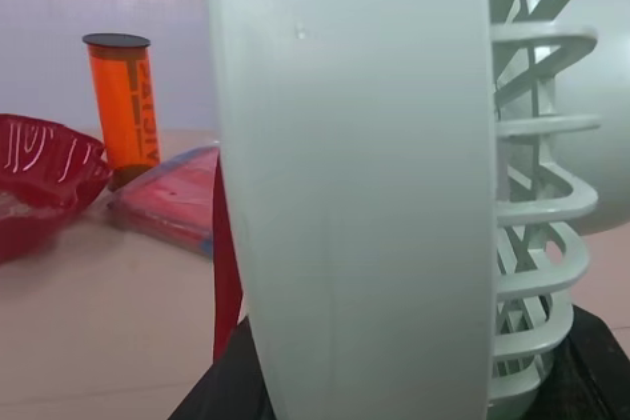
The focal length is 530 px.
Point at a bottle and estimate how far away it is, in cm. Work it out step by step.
Location: (124, 100)
Edge pixels: (97, 112), (153, 100)
Size in the image = sqrt((153 - 97)^2 + (112 - 100)^2) = 57 px
Real size: about 4.3 cm
Depth = focal length * real size / size in the image = 530 * 4.3 / 57 = 40.0 cm
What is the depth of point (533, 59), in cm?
6.7
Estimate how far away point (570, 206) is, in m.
0.066
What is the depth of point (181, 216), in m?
0.370
